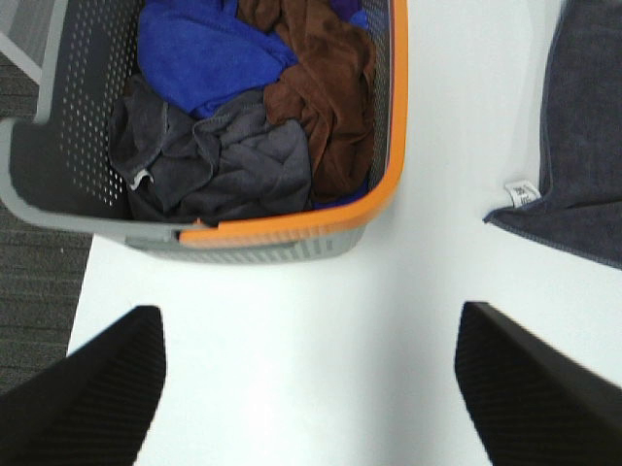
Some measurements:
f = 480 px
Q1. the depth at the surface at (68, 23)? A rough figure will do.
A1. 15 inches

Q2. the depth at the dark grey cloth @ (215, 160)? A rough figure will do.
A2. 17 inches

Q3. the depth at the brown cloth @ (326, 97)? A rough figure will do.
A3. 17 inches

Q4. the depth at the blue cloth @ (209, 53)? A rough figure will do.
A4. 19 inches

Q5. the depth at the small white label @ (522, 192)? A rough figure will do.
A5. 19 inches

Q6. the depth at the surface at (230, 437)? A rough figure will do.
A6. 17 inches

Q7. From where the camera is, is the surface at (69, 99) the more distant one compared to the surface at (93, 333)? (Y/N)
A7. N

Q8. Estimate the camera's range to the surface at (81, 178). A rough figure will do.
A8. 16 inches

